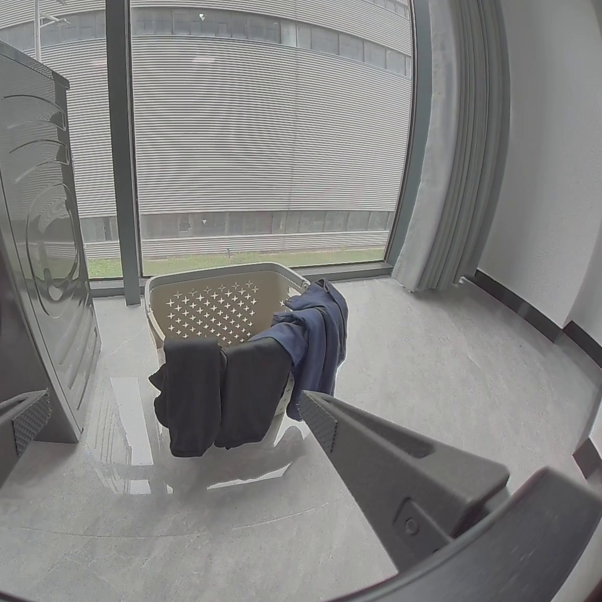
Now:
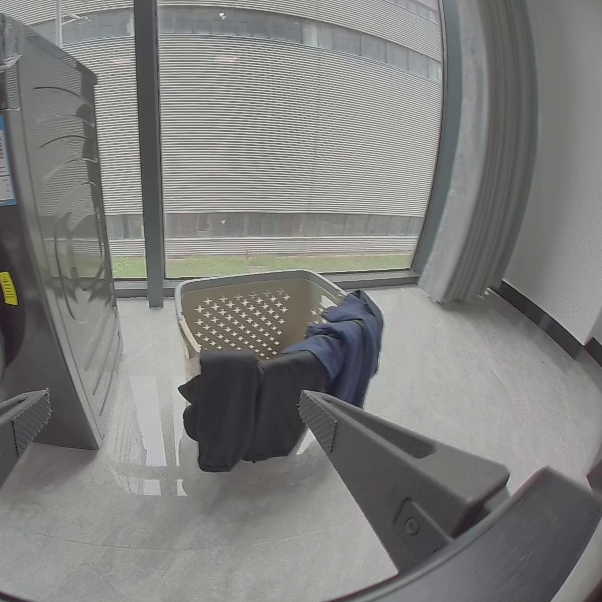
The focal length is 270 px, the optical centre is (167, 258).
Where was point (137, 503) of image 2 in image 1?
[116, 493]
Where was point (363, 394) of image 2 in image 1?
[330, 379]
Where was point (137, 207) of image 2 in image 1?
[112, 207]
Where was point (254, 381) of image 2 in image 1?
[217, 367]
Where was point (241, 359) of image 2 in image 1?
[203, 346]
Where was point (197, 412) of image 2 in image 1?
[166, 399]
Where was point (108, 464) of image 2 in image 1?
[88, 458]
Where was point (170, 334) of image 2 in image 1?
[146, 330]
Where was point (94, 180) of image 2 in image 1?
[66, 181]
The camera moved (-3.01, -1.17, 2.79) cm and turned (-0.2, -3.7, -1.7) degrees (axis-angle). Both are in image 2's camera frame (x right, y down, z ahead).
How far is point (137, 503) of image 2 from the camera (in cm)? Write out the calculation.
Match in image 1: (116, 493)
Lens distortion: too large to triangulate
Estimated depth ~ 45.0 cm
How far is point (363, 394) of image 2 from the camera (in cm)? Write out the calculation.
Match in image 1: (330, 379)
Lens distortion: too large to triangulate
Estimated depth ~ 44.1 cm
